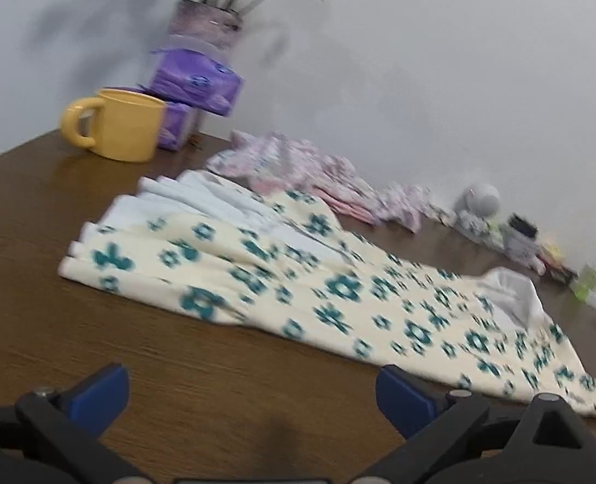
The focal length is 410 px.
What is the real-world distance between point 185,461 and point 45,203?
0.267m

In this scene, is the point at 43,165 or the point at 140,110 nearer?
the point at 43,165

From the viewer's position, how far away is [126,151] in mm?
464

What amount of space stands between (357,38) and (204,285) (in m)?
0.687

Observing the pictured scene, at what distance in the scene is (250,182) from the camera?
485 millimetres

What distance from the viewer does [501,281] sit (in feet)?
1.690

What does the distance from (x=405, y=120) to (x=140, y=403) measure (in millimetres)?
803

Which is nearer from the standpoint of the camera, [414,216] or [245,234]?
[245,234]

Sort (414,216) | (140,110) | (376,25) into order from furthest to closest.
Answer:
(376,25) → (414,216) → (140,110)

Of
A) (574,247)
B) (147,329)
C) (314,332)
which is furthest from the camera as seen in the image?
(574,247)

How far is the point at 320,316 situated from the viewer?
0.295m

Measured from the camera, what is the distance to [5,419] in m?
0.066

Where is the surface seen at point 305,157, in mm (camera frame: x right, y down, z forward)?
(13, -128, 609)

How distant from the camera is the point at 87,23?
674mm

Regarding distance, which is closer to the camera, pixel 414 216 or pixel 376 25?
pixel 414 216

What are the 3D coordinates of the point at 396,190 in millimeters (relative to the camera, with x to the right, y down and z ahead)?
(174, -91, 698)

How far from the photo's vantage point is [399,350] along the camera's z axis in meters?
0.294

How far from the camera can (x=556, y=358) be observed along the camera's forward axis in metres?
0.428

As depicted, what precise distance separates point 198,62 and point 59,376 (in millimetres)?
515

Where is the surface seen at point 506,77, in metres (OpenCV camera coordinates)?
(0.491, -0.387, 0.804)

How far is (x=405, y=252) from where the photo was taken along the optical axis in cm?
56.6

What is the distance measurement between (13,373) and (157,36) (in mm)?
746

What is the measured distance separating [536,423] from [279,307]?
0.720 ft
